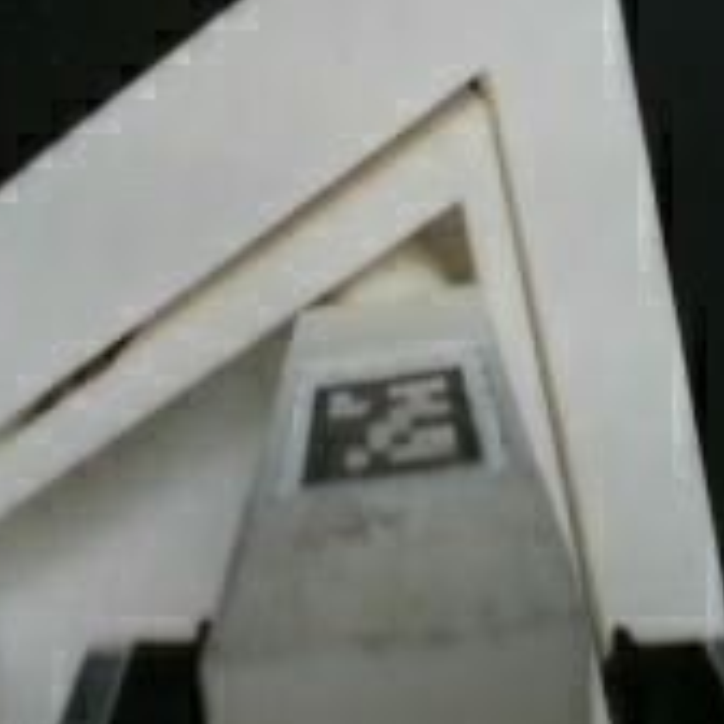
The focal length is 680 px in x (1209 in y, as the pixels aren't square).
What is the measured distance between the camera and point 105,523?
15.1 centimetres

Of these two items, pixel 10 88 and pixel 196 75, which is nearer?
pixel 196 75

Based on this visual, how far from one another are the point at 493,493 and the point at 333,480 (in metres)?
0.016

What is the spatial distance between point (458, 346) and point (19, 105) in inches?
3.86

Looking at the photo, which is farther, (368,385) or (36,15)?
(36,15)

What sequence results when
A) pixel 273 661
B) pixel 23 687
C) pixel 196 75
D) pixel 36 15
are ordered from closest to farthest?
pixel 273 661 < pixel 196 75 < pixel 36 15 < pixel 23 687

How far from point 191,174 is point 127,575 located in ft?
0.215

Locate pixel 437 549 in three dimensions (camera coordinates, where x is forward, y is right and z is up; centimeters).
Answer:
(6.4, 0.7, -1.0)

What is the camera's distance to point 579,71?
0.105m

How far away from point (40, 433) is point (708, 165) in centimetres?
12.8

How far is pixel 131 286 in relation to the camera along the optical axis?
0.114 metres

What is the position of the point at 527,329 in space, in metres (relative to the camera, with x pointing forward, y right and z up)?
(0.113, 0.028, 0.003)

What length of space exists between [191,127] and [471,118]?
0.045 metres

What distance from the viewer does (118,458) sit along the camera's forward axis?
0.486 feet

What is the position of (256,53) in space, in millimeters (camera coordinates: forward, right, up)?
(107, -17, 27)

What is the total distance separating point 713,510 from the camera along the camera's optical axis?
0.145 metres

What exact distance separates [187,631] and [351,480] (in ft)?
0.312

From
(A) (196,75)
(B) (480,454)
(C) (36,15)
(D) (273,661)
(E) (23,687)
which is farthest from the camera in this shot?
(E) (23,687)

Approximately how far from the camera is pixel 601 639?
0.396 ft

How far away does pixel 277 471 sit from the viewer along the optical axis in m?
0.069

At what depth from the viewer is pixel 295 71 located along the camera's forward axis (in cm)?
10.7

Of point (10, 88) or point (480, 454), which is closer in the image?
point (480, 454)

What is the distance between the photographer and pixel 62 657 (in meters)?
0.157
